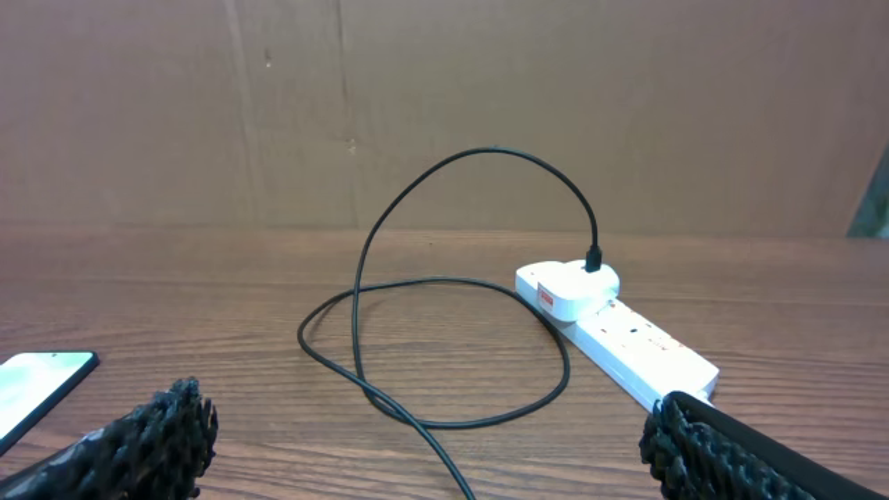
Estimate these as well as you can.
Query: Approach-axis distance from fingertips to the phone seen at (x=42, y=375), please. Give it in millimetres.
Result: 217
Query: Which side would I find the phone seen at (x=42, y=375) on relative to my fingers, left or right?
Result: left
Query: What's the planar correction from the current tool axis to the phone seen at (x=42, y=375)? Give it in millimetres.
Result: 329 to the left / 177 down
